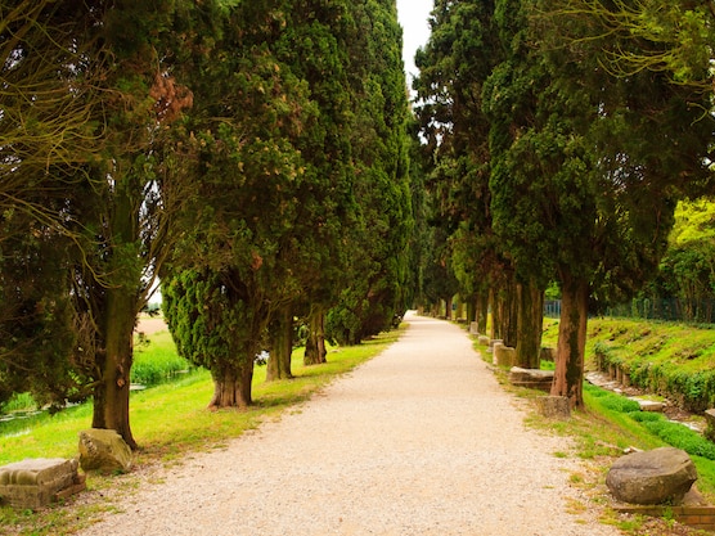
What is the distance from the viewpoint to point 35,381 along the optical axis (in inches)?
273

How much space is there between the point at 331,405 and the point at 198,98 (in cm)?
705

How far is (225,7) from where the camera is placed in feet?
23.1

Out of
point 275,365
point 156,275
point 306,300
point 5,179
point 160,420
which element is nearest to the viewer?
point 5,179

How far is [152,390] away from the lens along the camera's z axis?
2461 cm

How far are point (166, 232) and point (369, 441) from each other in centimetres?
412

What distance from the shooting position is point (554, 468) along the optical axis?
26.7 feet

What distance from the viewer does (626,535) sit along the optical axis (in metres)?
5.69

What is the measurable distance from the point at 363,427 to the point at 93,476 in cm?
443

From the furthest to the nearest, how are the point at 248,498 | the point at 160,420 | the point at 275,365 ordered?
the point at 275,365
the point at 160,420
the point at 248,498

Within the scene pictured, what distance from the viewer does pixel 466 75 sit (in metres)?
18.0

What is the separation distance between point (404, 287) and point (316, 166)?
2276 centimetres

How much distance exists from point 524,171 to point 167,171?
6.55 metres

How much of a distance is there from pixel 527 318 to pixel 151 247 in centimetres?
1121

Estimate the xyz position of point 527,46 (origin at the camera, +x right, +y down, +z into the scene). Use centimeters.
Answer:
(331, -430, 1377)

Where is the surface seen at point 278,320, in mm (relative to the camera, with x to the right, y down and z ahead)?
(-1738, 1160, 15725)

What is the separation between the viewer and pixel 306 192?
14.0m

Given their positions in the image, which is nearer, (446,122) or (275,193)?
(275,193)

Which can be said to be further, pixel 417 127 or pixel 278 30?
pixel 417 127

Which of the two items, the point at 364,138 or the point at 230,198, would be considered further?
the point at 364,138

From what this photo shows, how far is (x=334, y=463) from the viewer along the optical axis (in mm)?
8712

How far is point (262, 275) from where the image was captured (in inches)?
530

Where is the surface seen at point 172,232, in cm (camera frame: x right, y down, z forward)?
(-256, -50, 996)
